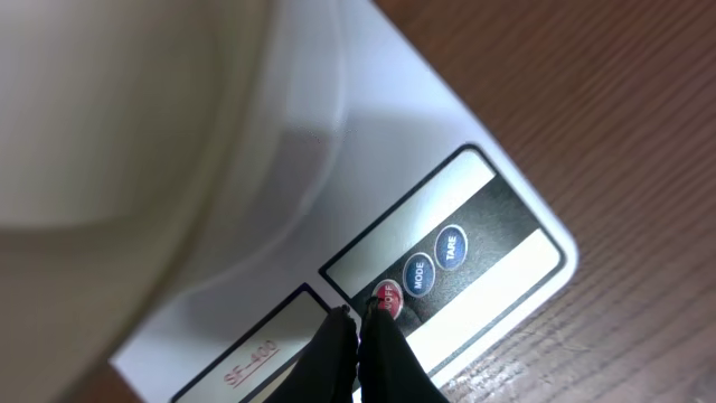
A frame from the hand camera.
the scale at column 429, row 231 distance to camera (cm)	12
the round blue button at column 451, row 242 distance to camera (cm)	12
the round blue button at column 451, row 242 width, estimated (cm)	1
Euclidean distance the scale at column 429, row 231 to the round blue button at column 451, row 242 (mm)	9
